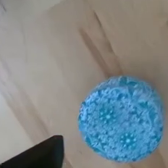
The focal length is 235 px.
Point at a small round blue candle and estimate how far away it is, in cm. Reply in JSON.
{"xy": [121, 119], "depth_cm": 15.2}
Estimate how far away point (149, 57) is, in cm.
17.1
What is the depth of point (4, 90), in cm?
21.3
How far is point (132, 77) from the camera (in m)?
0.170
